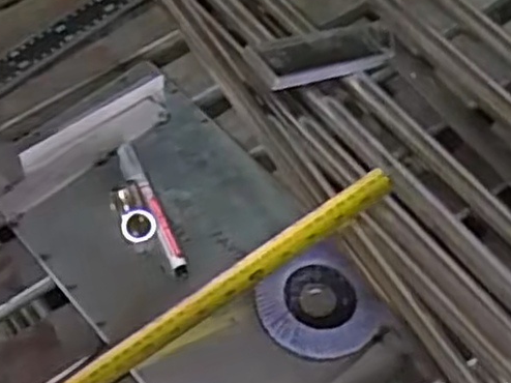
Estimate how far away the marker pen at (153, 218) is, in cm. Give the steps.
Edge pixels: (120, 146), (181, 276)
True size across the line of sight ≈ 12.0 cm
Size in the image = sqrt((181 - 120)^2 + (276 - 146)^2) = 144 px
Focal length ≈ 780 px
Distance from the camera = focal length * true size / size in the image = 780 * 12.0 / 144 = 65.0 cm
